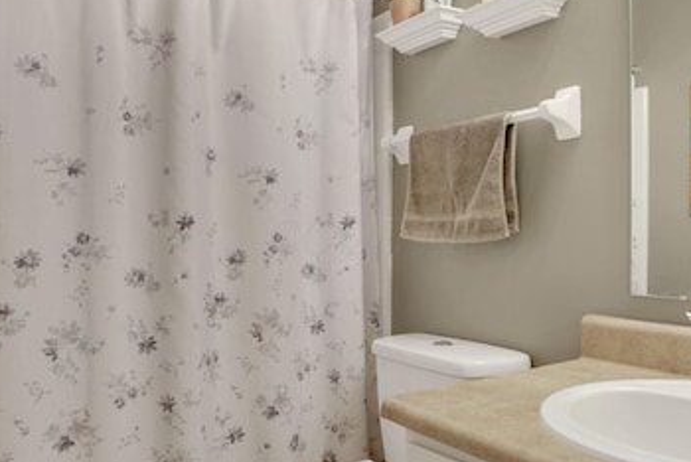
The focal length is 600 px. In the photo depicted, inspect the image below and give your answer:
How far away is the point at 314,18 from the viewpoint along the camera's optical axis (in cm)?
189

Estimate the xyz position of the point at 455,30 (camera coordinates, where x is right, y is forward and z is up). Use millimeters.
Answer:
(317, 1691, 570)

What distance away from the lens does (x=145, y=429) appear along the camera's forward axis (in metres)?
1.65

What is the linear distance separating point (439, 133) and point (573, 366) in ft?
2.43

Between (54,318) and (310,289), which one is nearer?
(54,318)

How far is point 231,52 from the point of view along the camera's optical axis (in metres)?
1.78

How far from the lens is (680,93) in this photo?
3.78ft

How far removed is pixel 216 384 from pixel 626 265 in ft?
3.76

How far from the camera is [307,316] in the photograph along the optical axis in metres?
1.86

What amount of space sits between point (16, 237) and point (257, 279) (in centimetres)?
62

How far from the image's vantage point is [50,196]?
5.09 ft

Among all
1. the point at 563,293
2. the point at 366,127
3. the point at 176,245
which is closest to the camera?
the point at 563,293

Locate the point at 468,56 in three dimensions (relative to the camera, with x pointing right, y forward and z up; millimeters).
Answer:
(355, 1682, 496)

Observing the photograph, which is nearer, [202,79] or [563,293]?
[563,293]

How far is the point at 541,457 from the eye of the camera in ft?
2.38

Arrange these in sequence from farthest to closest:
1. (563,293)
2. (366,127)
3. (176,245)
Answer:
(366,127) → (176,245) → (563,293)

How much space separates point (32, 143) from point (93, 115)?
0.16 m

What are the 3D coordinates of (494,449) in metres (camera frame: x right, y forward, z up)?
(0.20, 0.78, -0.29)

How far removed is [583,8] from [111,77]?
1.19m

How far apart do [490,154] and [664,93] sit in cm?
43

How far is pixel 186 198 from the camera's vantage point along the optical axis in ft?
5.48

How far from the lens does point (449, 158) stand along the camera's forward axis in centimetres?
162
